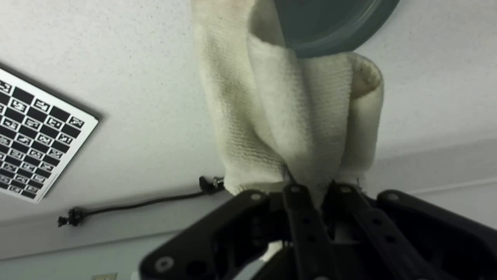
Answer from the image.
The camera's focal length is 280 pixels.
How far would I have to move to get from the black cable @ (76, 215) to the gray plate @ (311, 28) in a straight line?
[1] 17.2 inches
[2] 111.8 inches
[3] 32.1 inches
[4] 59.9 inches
3
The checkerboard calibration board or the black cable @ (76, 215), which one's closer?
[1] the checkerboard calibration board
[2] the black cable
1
